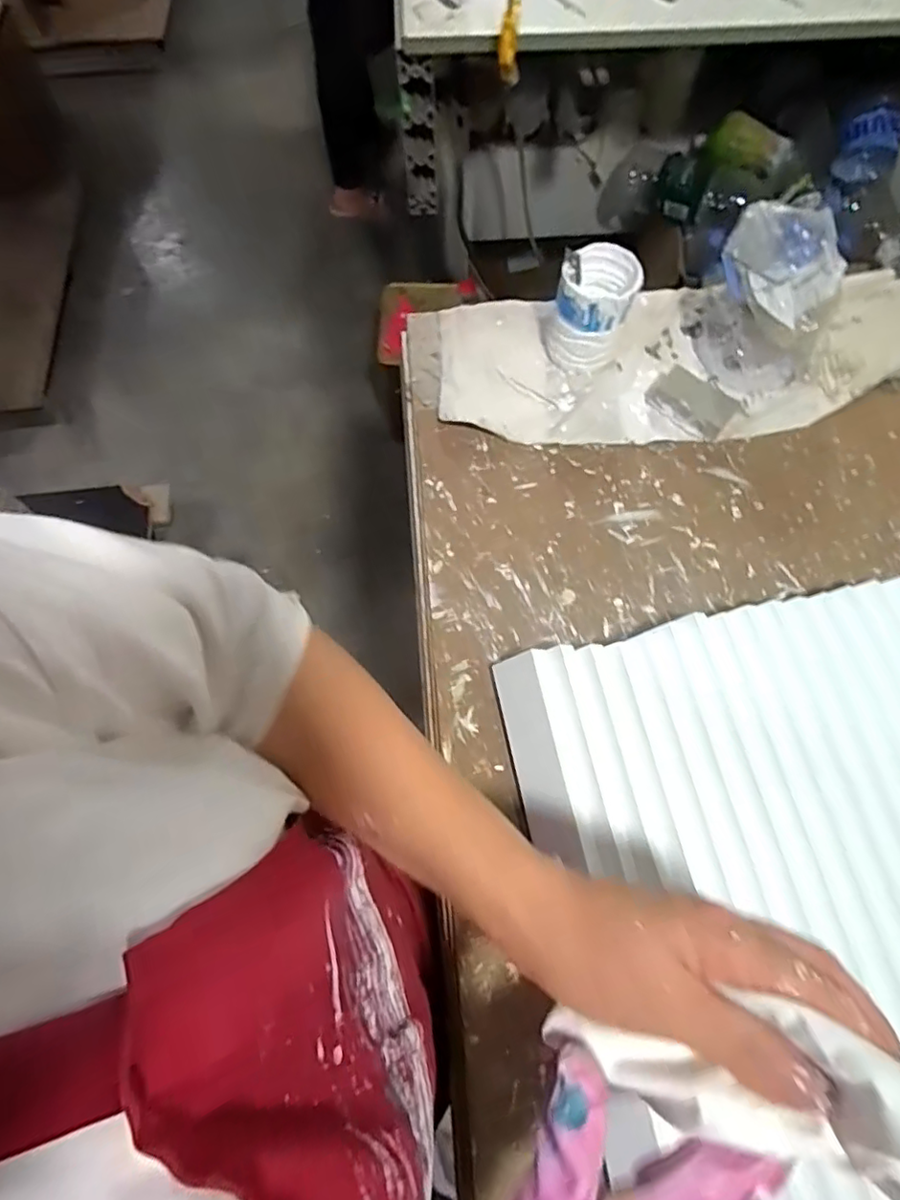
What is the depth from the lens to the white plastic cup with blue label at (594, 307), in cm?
51.6
